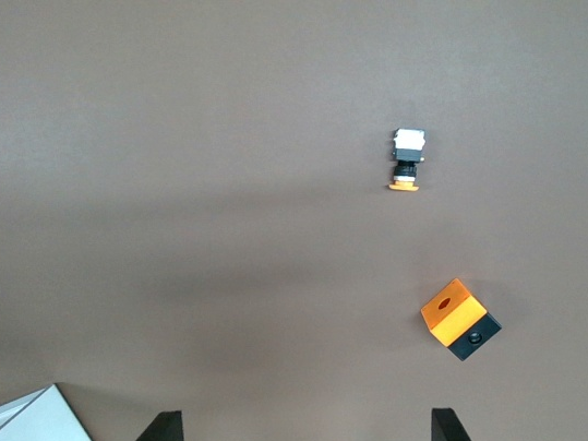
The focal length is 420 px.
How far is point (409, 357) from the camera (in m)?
0.64
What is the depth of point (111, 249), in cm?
60.1
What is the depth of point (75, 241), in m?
0.60
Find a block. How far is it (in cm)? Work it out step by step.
Location: (457, 319)
Opposite edges: (436, 296), (481, 345)
Size in the image = √((481 - 436)² + (345 - 296)²) = 67 px
True size ≈ 8.9 cm
Distance from the camera = focal length × true size / size in the image = 420 × 8.9 / 67 = 55.8 cm
